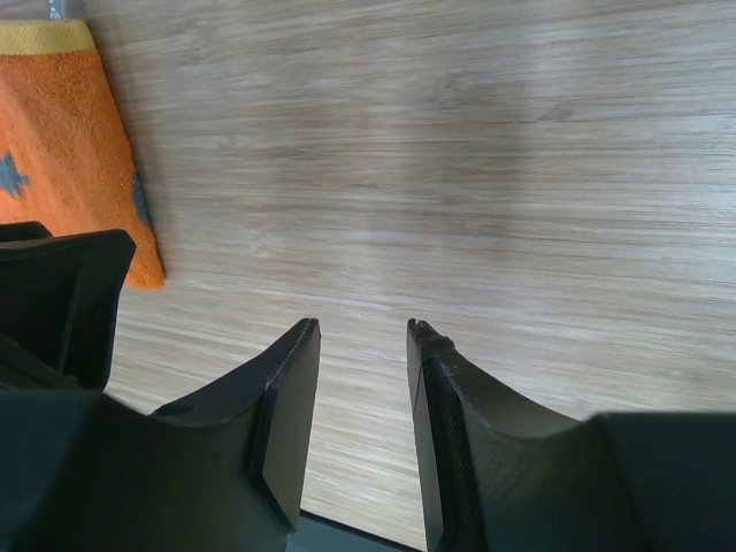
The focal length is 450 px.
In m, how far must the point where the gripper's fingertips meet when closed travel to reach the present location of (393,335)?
0.056

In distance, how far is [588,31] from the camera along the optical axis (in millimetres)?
127

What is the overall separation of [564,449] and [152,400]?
329 millimetres

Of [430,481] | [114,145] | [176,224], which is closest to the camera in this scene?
[430,481]

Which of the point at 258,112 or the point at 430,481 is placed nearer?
the point at 430,481

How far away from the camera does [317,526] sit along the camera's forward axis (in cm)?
29.5

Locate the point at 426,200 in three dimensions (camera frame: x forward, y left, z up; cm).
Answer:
(16.9, -2.1, 2.8)

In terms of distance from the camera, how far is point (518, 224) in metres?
0.159

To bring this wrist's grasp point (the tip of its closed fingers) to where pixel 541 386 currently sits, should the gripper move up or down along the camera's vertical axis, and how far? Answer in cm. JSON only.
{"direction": "down", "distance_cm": 2.8}

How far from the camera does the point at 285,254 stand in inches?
8.18

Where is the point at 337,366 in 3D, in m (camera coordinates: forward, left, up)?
(0.225, 0.016, -0.045)

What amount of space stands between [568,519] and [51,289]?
174 mm

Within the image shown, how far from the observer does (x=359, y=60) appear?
0.514 ft

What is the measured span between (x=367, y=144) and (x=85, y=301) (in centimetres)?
12.4

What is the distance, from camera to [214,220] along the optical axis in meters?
0.216

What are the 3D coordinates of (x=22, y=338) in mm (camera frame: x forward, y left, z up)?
(145, 113, -20)

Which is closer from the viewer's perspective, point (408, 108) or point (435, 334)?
point (435, 334)

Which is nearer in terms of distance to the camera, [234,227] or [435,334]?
[435,334]

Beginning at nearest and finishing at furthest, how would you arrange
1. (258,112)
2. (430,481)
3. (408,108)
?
1. (430,481)
2. (408,108)
3. (258,112)

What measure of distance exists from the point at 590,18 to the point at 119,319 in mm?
291

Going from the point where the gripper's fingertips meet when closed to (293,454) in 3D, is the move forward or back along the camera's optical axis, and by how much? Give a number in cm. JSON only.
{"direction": "back", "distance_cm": 4.5}

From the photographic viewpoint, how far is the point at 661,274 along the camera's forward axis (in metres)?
0.147

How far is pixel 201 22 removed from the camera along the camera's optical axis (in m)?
0.174

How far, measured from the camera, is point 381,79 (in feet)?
0.514

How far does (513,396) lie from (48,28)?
0.724 feet

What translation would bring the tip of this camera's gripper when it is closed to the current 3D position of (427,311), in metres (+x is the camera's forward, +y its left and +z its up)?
(0.041, -0.027, 0.003)

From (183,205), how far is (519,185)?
15.8 cm
